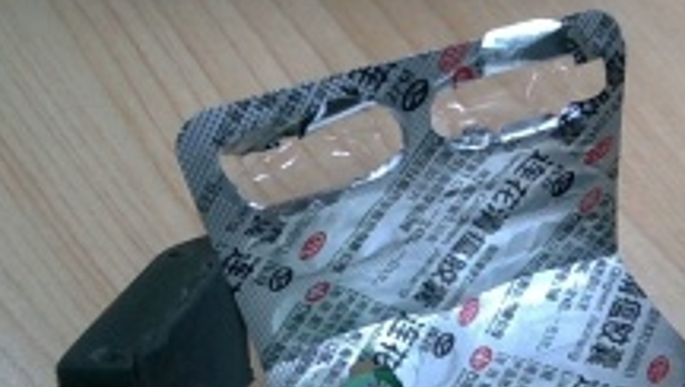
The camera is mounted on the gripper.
Input: Range to the point at (65, 315)? (Unit: cm) Spell it out.
Output: Fifteen centimetres.
Input: Find the distance between the point at (375, 11) and the camera. (Unit: cm) Spell it out.
Output: Seventeen centimetres.
Input: Find which of the point at (648, 242) and the point at (4, 131) lies farther from the camera.
Output: The point at (4, 131).
Input: What's the depth to the point at (680, 68)? (Unit: cm) Spell it out.
Output: Sixteen centimetres.
Input: What is the distance between the camera and the point at (144, 207)? (Unit: cm) Spell it out.
Output: Sixteen centimetres.
Input: Estimate depth: the point at (198, 99). (Unit: cm) Spell it out.
Output: Seventeen centimetres.
Input: Estimate, in the real 3D scene, the distance from the point at (4, 131) to the point at (198, 99). (Unit: cm) Spell it out.
Output: Four centimetres.
